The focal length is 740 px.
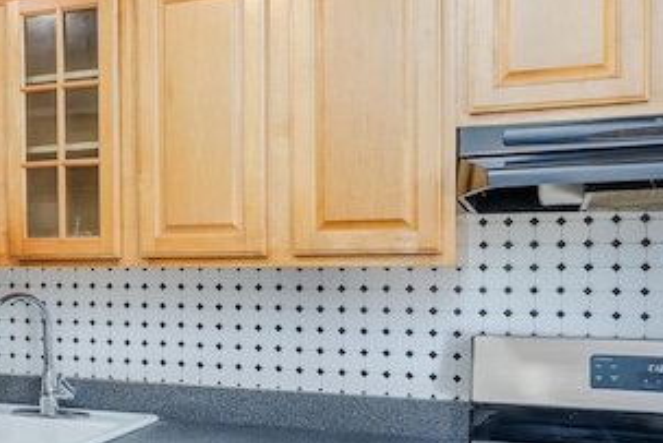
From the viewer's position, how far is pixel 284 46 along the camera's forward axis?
1720 millimetres

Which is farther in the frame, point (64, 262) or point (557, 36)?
point (64, 262)

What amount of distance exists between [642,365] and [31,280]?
173 centimetres

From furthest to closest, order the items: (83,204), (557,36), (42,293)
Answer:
(42,293)
(83,204)
(557,36)

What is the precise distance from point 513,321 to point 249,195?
72 cm

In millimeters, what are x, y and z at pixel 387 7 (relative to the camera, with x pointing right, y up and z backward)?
(115, 460, -1668)

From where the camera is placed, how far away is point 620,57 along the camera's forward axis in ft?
5.06

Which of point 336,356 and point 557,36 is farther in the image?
point 336,356

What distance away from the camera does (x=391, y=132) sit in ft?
5.39

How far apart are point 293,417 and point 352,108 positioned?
84 centimetres

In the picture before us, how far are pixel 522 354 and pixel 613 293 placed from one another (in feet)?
0.85

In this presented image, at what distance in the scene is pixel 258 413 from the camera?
6.49ft

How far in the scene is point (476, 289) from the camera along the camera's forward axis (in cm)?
189

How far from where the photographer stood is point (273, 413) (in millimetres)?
1967

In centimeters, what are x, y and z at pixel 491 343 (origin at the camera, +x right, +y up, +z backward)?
(38, -30, -181)

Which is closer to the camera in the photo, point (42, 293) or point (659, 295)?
point (659, 295)

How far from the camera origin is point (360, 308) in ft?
6.39

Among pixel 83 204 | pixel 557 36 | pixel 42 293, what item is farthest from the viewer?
pixel 42 293

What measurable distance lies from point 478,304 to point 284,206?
0.57 metres

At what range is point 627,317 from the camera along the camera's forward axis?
179 centimetres

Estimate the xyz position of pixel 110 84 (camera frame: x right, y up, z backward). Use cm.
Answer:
(-56, 34, -183)

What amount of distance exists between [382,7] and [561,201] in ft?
1.90

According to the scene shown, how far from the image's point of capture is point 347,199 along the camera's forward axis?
166 cm
